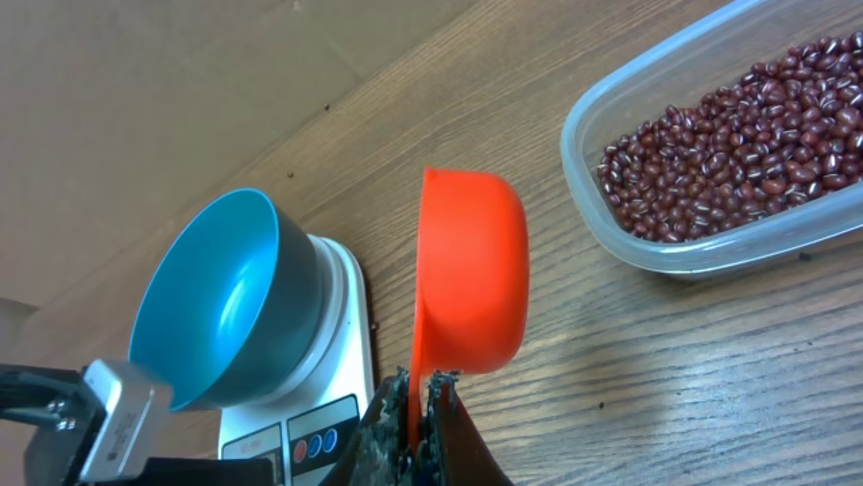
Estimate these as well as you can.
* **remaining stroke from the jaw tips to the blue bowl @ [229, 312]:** 251 millimetres
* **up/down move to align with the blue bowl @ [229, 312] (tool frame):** down by 146 millimetres
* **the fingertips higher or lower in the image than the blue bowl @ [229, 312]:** lower
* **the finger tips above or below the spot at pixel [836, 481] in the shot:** above
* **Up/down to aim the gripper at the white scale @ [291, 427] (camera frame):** down
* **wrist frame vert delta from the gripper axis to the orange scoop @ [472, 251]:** up by 31 millimetres
